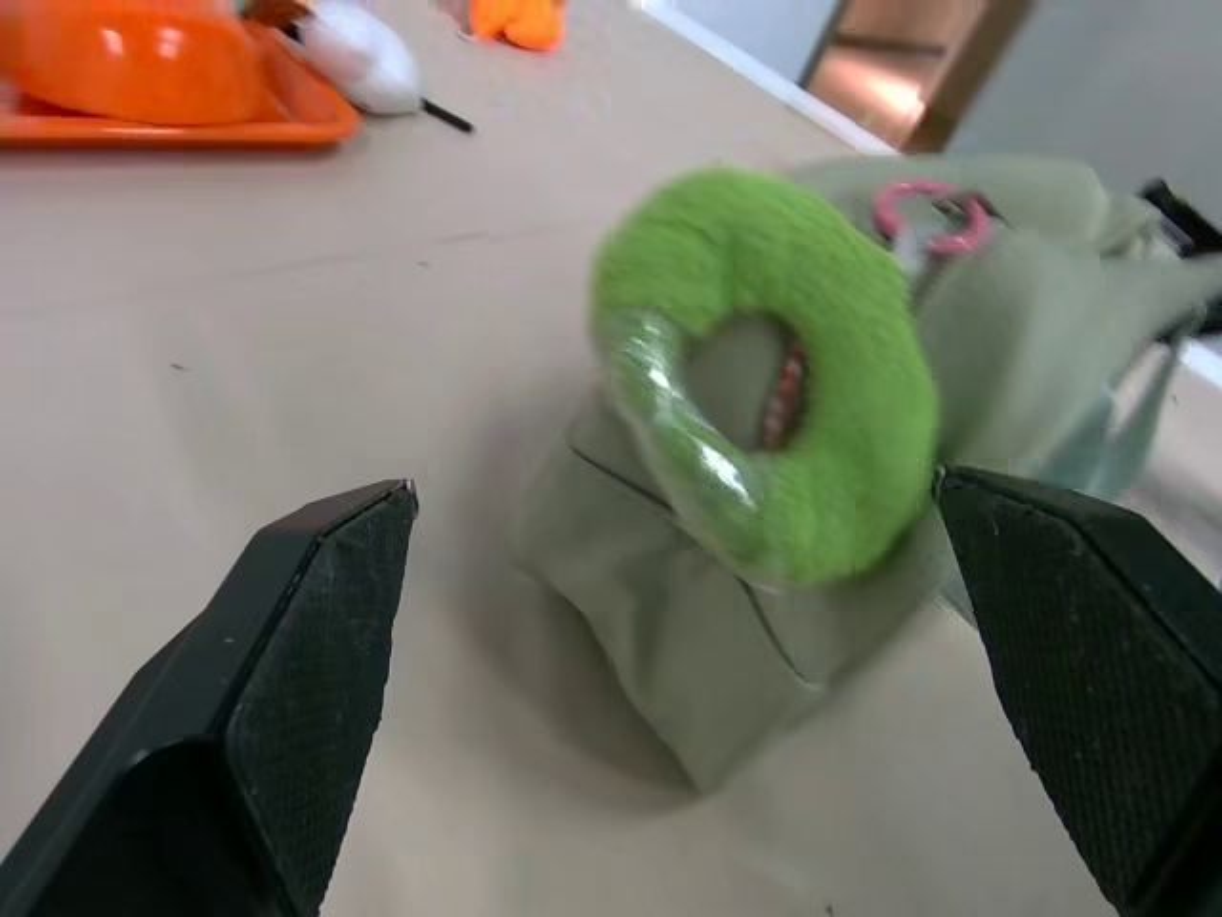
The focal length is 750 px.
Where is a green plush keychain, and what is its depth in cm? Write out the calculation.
Location: (728, 243)
Edges: (710, 171), (825, 579)
Span in the image = √((825 - 710)² + (579 - 171)²) = 424 px
True span ≈ 8.4 cm
Distance from the camera = focal length · true span / span in the image = 750 · 8.4 / 424 = 14.9 cm
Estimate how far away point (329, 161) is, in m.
0.387
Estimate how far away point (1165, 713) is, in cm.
6.1
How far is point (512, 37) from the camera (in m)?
0.593
